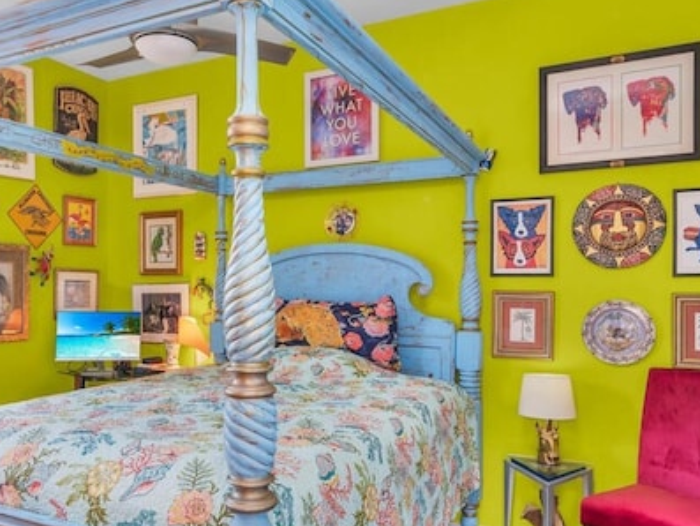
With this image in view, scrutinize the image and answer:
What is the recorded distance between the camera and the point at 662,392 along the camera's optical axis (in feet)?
9.54

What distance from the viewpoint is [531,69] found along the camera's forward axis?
351 centimetres

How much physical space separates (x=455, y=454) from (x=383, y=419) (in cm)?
77

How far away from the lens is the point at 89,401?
96.3 inches

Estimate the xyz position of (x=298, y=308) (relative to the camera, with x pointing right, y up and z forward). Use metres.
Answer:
(-0.29, -0.26, 3.60)

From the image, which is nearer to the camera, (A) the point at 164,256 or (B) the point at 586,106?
(B) the point at 586,106

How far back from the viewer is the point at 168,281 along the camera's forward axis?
439cm

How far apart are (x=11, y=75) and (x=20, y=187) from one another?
2.25 feet

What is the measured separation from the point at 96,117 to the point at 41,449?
3327mm

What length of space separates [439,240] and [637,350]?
3.65 ft

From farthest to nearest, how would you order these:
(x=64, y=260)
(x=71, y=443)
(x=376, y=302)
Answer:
(x=64, y=260), (x=376, y=302), (x=71, y=443)

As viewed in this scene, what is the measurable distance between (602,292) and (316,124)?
1.87 m

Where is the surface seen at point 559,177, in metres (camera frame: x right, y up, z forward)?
(1.05, 0.42, 3.42)

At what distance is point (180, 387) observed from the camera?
2845 millimetres

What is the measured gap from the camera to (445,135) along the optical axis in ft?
9.31

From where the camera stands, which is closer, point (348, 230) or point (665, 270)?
point (665, 270)

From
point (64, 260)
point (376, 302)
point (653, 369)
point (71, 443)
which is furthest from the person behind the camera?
point (64, 260)

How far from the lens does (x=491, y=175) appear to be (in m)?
3.56

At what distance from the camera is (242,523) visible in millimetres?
1282

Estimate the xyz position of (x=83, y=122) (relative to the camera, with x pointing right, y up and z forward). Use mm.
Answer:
(-1858, 976, 4374)

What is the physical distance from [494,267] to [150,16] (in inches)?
97.4

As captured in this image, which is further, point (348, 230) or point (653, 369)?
point (348, 230)

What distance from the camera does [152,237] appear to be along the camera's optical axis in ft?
14.6
